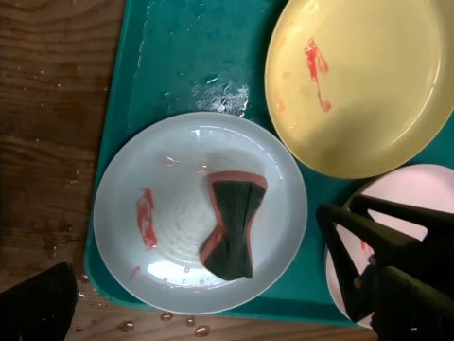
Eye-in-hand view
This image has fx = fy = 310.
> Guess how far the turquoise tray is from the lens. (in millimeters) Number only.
253
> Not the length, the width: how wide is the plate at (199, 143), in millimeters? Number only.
187
